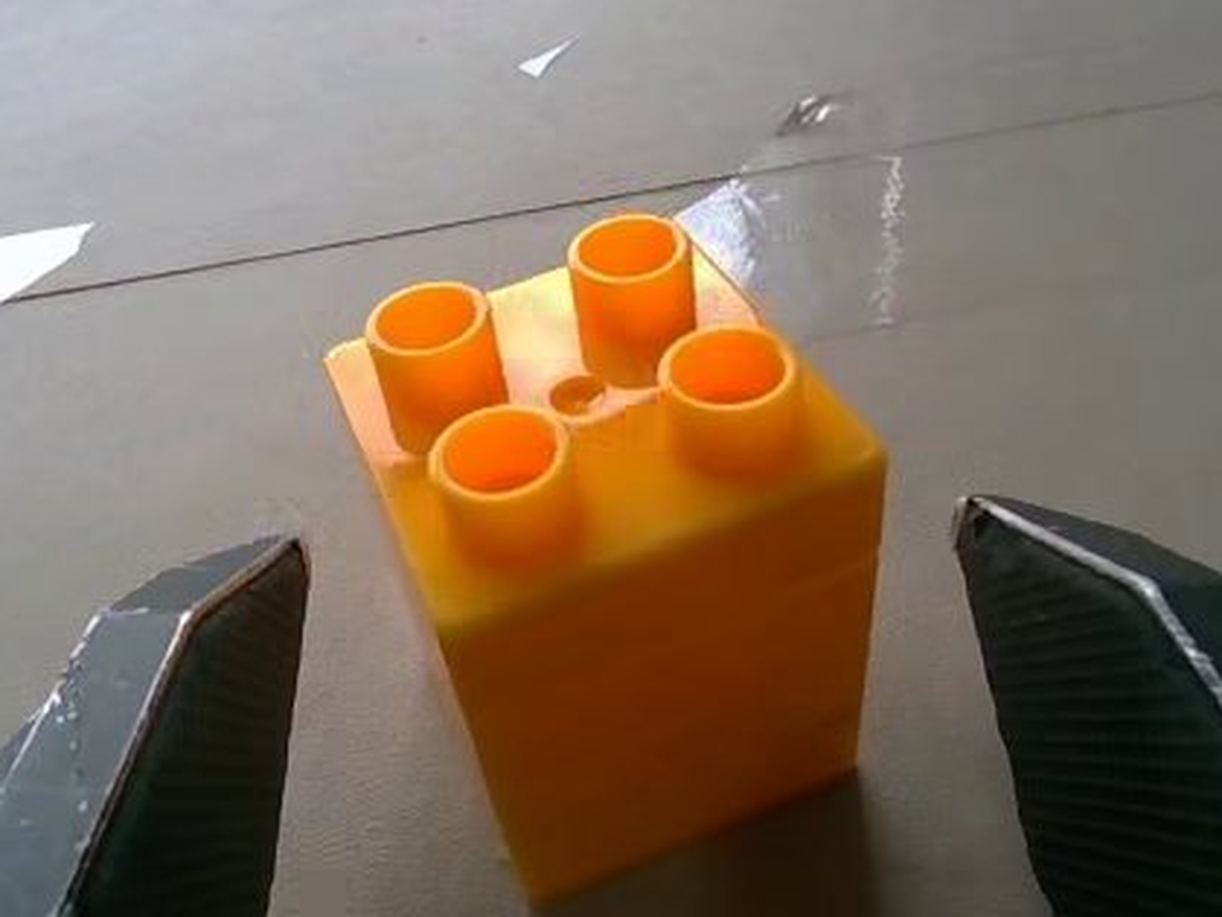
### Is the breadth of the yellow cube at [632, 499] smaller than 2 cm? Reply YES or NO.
NO

